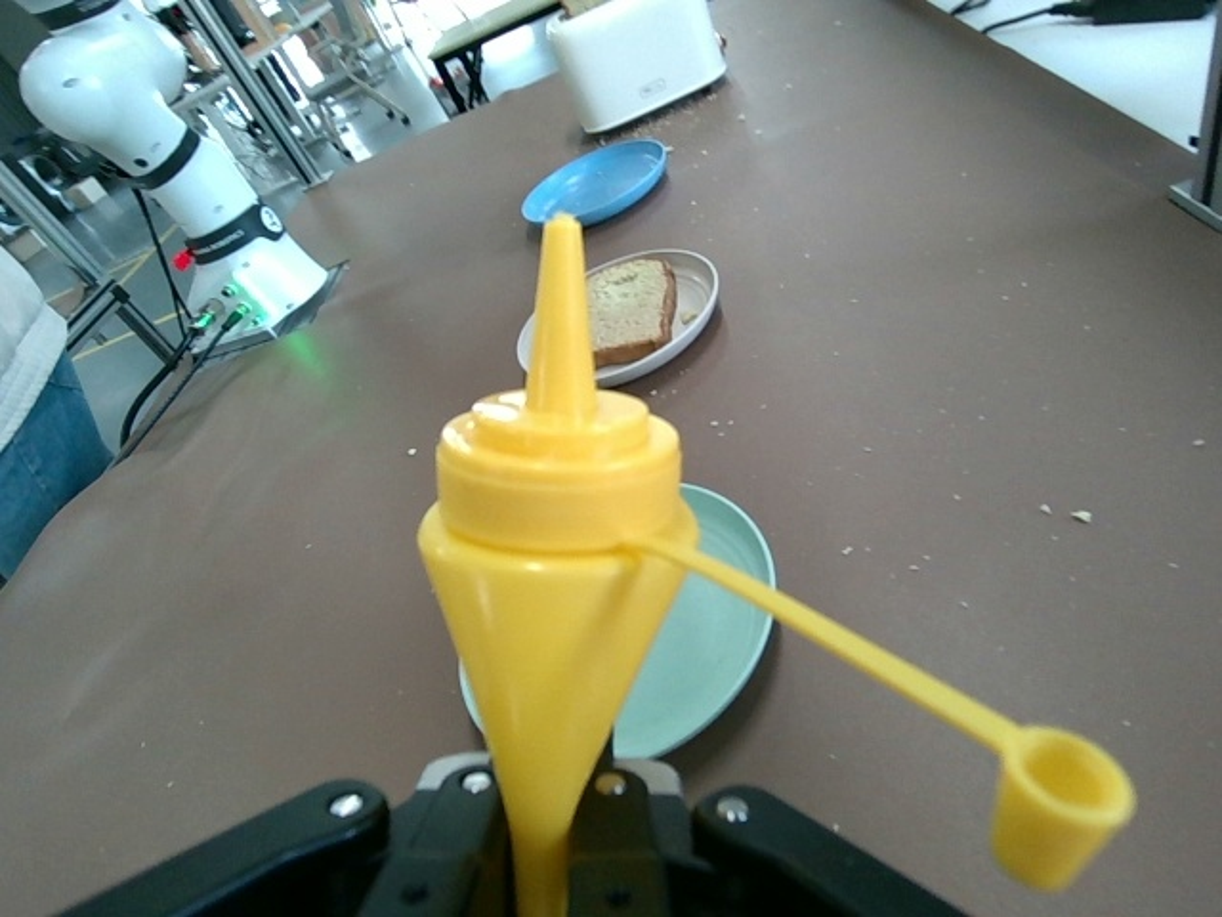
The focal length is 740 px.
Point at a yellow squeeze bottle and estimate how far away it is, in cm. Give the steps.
Position in the image: (558, 472)
Edges: (422, 522), (667, 610)
Size in the image = √((667 - 422)² + (610 - 522)²) = 260 px
Real size ≈ 3.9 cm
Distance from the camera = focal length × real size / size in the image = 740 × 3.9 / 260 = 11.1 cm
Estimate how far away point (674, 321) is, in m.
0.677
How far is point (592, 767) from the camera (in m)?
0.118
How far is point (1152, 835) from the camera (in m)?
0.287
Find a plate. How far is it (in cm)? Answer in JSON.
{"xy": [701, 660], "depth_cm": 41.2}
